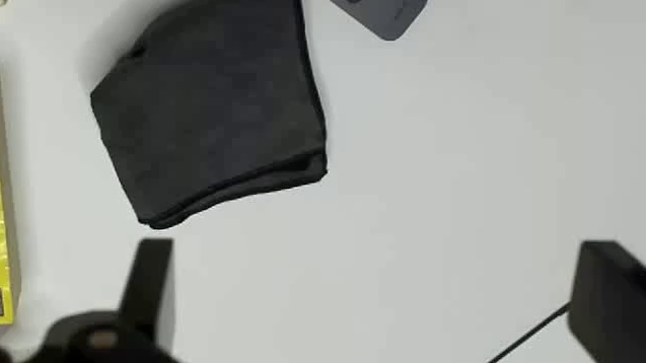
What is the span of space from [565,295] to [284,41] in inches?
15.47

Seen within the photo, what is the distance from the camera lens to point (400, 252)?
0.652m

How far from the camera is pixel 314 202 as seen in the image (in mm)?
604

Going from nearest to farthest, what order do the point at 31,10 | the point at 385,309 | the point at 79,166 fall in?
the point at 31,10 → the point at 79,166 → the point at 385,309

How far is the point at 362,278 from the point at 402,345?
94mm

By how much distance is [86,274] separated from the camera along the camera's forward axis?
23.17 inches

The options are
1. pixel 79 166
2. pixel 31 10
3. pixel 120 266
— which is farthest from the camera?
pixel 120 266

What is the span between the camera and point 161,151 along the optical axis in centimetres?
50.1

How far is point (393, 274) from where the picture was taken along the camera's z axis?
0.662 metres

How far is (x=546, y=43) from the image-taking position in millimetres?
590

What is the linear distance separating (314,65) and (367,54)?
40 millimetres

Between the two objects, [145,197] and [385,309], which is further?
[385,309]

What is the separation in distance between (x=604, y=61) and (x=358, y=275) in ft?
0.850

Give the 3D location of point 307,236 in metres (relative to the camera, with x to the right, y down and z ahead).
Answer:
(-0.014, 0.046, 0.619)

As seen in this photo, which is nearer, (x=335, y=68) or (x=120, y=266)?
(x=335, y=68)

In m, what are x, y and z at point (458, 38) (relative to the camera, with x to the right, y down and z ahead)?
(0.099, -0.106, 0.569)

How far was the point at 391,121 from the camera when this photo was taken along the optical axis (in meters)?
0.585

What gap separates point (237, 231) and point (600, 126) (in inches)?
12.10

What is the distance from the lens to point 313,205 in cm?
60.6

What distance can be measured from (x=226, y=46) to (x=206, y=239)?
6.93 inches

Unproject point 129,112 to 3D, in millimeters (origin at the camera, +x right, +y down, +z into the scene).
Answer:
(-130, -47, 486)

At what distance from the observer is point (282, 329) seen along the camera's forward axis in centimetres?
66.0

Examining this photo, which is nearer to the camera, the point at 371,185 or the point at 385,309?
the point at 371,185
